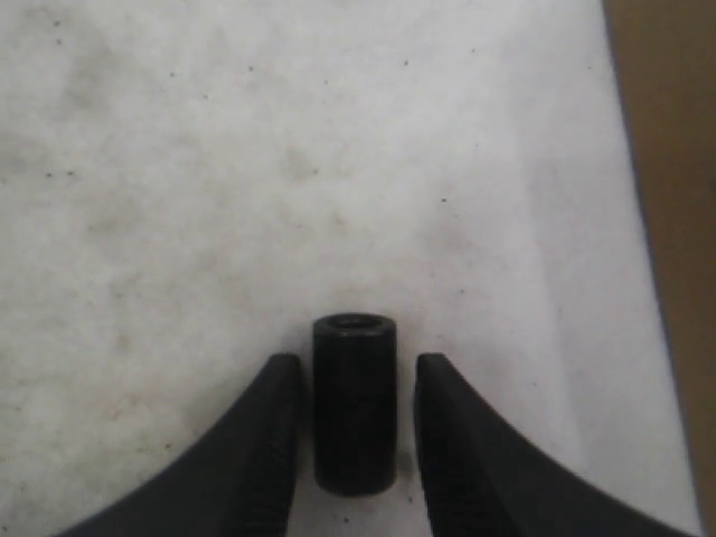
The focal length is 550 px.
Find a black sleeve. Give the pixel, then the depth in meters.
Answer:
(356, 403), 0.102 meters

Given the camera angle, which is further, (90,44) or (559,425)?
(559,425)

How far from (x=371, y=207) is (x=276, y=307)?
29 millimetres

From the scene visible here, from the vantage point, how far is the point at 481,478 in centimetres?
7.3

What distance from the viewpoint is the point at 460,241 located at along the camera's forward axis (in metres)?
0.120

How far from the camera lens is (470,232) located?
4.74 inches

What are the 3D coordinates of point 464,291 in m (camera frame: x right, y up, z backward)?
(0.024, -0.011, -0.121)

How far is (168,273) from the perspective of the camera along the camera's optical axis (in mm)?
108

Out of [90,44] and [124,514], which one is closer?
[124,514]

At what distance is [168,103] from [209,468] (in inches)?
2.61

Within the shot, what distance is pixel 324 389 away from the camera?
0.104m

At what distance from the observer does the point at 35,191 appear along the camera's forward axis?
0.101 m

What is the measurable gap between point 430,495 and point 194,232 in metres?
0.068

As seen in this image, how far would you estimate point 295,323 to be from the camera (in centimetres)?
11.4

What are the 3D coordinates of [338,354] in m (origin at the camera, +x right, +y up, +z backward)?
(-0.004, -0.021, -0.101)

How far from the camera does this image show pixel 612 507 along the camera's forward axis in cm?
6.5

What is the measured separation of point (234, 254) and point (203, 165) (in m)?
0.019

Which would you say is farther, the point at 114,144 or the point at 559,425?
the point at 559,425
